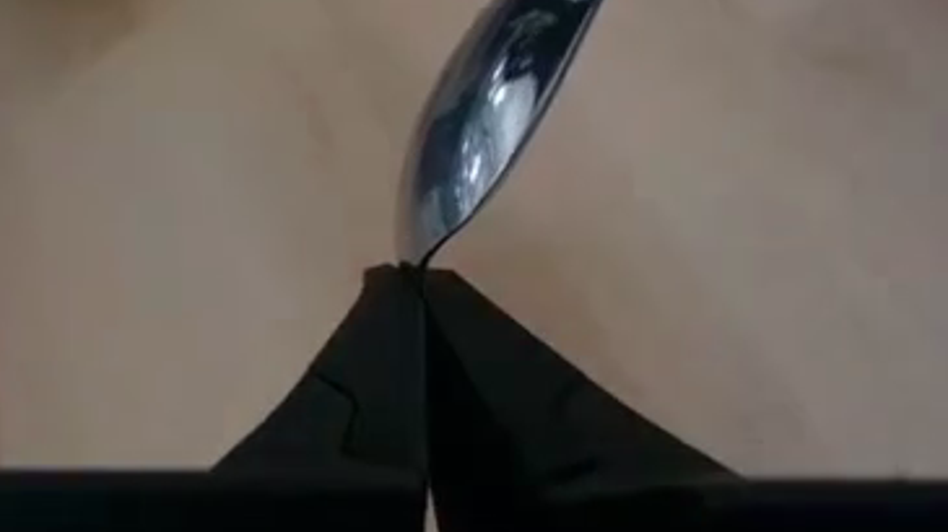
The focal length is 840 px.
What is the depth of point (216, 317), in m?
0.187
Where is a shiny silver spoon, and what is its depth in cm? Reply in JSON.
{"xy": [512, 58], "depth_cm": 10.6}
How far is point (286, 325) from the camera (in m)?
0.182
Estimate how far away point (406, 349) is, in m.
0.080
